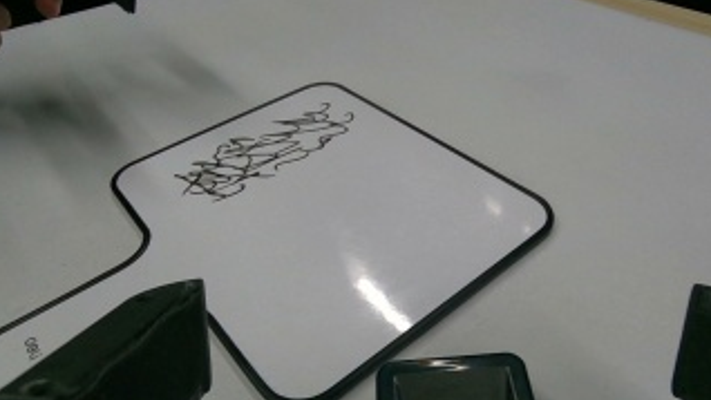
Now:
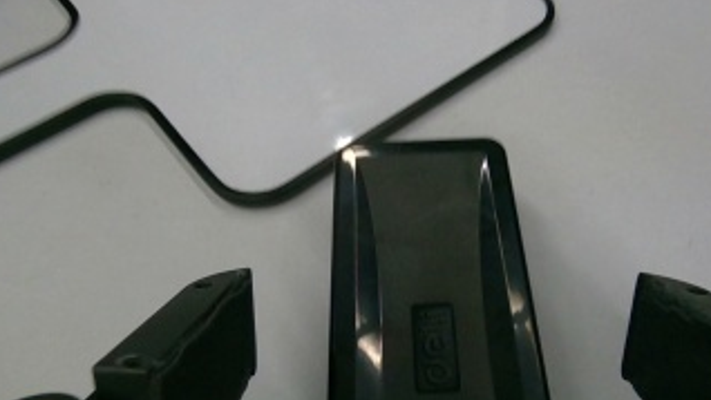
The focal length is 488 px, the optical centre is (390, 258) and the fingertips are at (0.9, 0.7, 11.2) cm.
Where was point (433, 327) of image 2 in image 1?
out of view
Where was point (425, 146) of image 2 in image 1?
[454, 361]
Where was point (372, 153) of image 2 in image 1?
[408, 369]
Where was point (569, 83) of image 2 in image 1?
[574, 280]
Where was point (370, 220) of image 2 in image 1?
out of view
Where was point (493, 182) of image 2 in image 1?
[517, 394]
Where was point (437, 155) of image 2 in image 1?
[464, 371]
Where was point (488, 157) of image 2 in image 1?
[510, 370]
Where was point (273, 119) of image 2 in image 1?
[316, 326]
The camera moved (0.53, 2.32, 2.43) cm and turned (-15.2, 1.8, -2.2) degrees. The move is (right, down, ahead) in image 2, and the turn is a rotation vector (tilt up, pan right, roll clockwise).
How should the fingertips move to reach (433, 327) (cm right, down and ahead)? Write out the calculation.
Match in image 1: out of view, so can't triangulate
Depth ≈ 11.2 cm
Right of the camera = (x − centre x) × depth ÷ focal length = (433 − 390) × 11.2 ÷ 488 = 1.0 cm
Down from the camera = (y − centre y) × depth ÷ focal length = (327 − 258) × 11.2 ÷ 488 = 1.6 cm
Offset = (right, down, depth) − fingertips = (1.0, 1.6, 11.2) − (0.9, 0.7, 11.2) = (0.1, 0.9, 0.0) cm
Between the fingers? yes
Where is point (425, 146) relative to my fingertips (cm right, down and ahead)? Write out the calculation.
Match in image 1: (454, 361)
Lens distortion: small
Corrected for the turn = (454, 361) rotated by (15.2, -1.8, 2.2) degrees = (436, 232)
Parallax in y = 232 − 146 = 86 px
Pixels from centre = 232 − 258 = -26 px
Depth = (focal length × move down − pixels from centre × move ahead) ÷ parallax = (488 × 2.32 − (-26) × 2.43) ÷ 86 = (1132.16 − (-63.18)) ÷ 86 = 1195.34 ÷ 86 = 13.9 cm
Right of the camera = (x − centre x) × depth ÷ focal length = (425 − 390) × 13.9 ÷ 488 = 1.0 cm
Down from the camera = (y − centre y) × depth ÷ focal length = (146 − 258) × 13.9 ÷ 488 = -3.2 cm
Offset = (right, down, depth) − fingertips = (1.0, -3.2, 13.9) − (0.9, 0.7, 11.2) = (0.1, -3.9, 2.7) cm
Between the fingers? no
